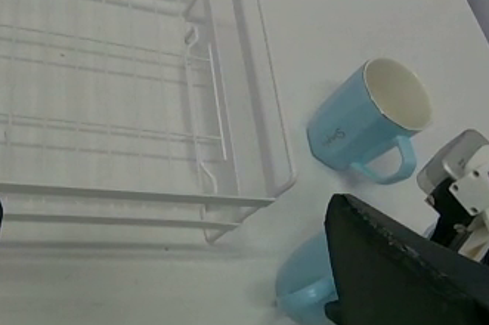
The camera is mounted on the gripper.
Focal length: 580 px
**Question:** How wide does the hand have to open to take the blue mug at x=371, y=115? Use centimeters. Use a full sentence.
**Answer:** The blue mug at x=371, y=115 is approximately 9.5 centimeters in width.

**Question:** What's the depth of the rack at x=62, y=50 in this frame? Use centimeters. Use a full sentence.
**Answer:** The rack at x=62, y=50 has a depth from the camera of 54.3 centimeters.

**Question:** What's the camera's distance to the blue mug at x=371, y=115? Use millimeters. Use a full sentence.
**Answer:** The distance between the lens and the blue mug at x=371, y=115 is 527 millimeters.

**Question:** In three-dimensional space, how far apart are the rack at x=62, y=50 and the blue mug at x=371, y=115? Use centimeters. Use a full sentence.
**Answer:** From the rack at x=62, y=50 to the blue mug at x=371, y=115 it is 29.2 centimeters.

